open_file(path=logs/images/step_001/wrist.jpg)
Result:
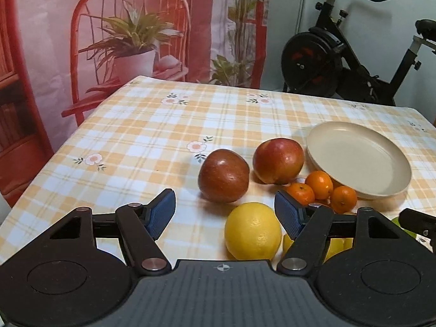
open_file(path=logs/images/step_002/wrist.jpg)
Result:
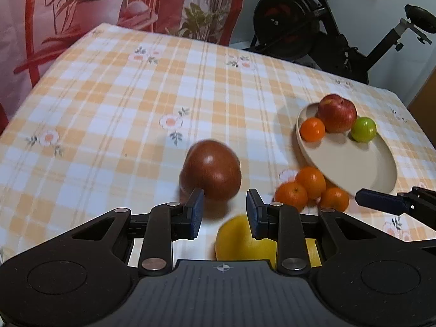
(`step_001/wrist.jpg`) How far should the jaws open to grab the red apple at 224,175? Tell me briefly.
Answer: Approximately 5.6 cm.
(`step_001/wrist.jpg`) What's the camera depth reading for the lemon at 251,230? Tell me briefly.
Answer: 19.6 cm or so.
